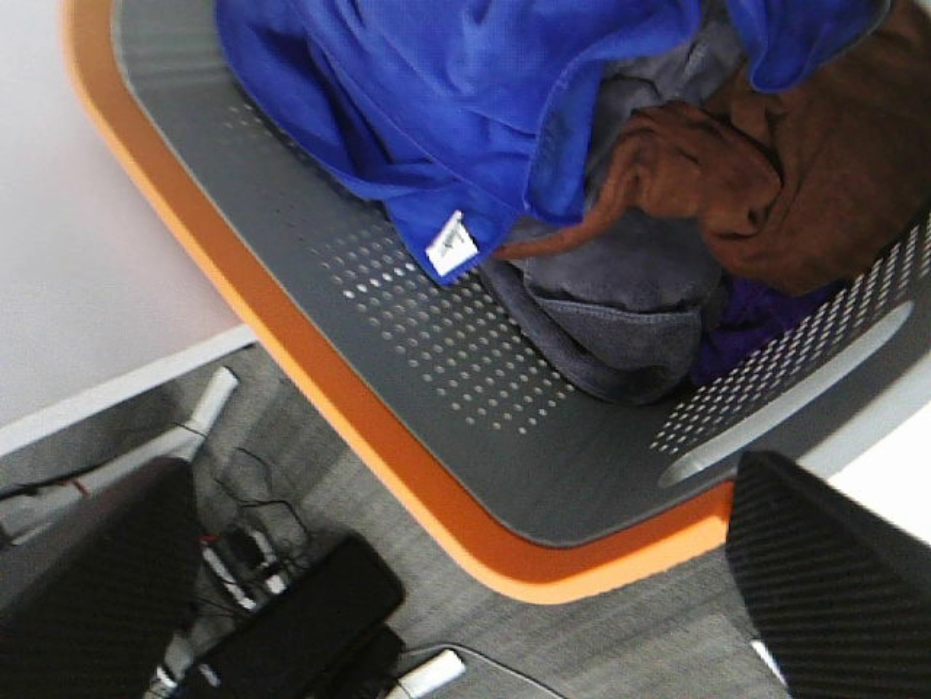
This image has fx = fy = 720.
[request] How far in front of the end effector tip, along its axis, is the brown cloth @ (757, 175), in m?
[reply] ~0.234m.
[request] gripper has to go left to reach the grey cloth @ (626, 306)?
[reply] No.
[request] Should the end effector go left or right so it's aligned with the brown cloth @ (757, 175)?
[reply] Right.
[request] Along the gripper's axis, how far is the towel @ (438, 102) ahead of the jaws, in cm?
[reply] ~29.3cm.
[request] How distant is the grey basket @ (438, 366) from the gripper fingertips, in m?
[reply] ~0.246m.
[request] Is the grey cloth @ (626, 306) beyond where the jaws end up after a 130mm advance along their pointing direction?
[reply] Yes.
